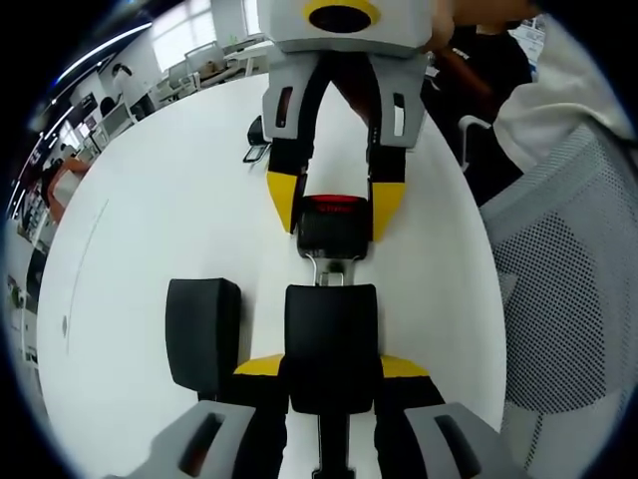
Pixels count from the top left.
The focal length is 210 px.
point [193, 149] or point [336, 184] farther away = point [193, 149]
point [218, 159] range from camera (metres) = 0.203
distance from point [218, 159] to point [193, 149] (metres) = 0.069
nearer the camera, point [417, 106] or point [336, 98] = point [417, 106]
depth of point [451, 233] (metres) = 0.157
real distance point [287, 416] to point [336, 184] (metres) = 0.183
